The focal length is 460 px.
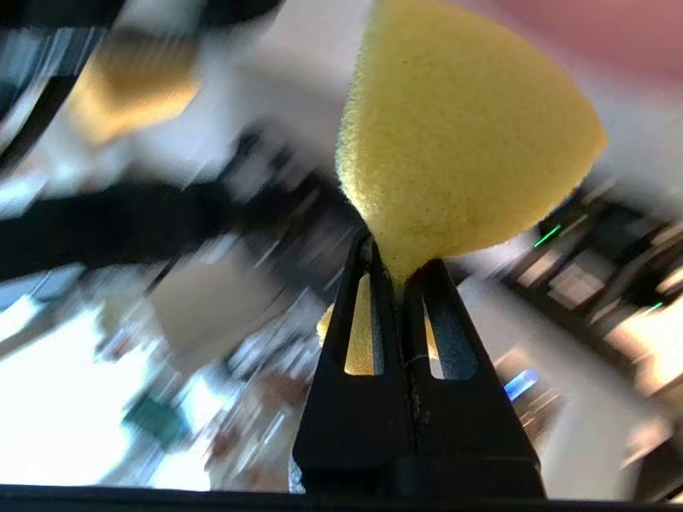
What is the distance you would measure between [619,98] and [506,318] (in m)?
0.203

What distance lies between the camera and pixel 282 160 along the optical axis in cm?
51.6

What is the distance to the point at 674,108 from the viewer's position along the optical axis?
0.767 ft

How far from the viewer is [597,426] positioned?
1.072 feet

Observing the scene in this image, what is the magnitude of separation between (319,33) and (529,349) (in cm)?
30.8

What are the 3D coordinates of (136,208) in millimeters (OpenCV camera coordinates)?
(-174, -41, 391)

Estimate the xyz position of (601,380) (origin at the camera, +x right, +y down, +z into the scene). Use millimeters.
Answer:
(214, 103, 374)

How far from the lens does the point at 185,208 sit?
1.389 ft

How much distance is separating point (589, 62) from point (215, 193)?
33.4 cm

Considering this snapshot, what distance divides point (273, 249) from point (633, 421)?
0.384 m

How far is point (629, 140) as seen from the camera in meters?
0.256

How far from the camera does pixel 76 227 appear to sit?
1.168ft

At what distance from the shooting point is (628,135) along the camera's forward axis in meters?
0.255

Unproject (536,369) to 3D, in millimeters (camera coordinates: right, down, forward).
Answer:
(156, 91, 366)

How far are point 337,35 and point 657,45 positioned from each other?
22.0 cm

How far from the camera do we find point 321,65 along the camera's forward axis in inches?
15.22

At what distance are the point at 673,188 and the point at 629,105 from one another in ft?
0.173

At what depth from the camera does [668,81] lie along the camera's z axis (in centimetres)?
23.1
